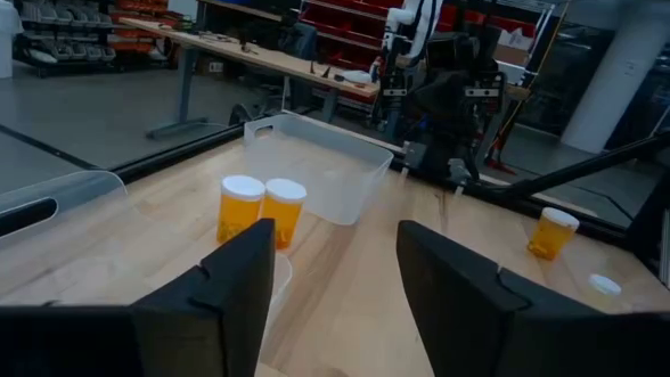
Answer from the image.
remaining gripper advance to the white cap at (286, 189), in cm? The white cap at (286, 189): 27.0 cm.
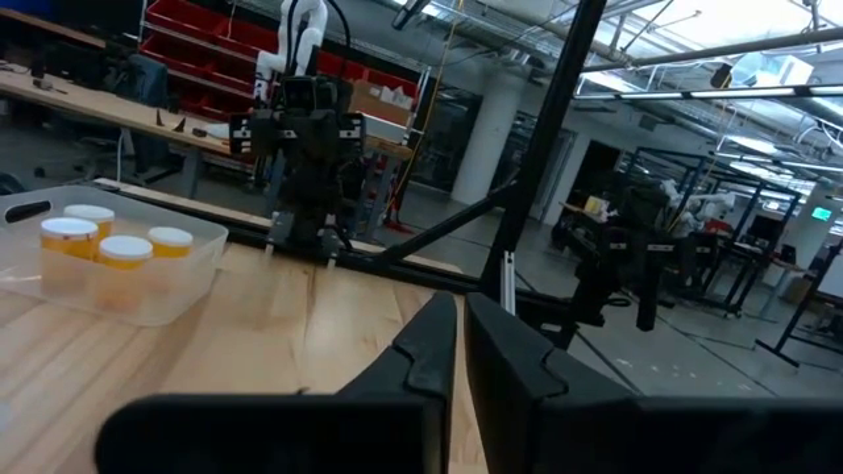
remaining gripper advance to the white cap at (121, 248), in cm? The white cap at (121, 248): 29.9 cm.
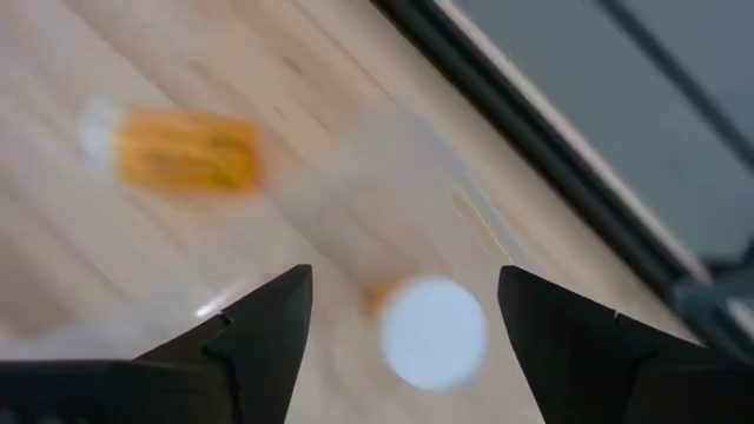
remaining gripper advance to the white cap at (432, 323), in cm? The white cap at (432, 323): 3.5 cm.
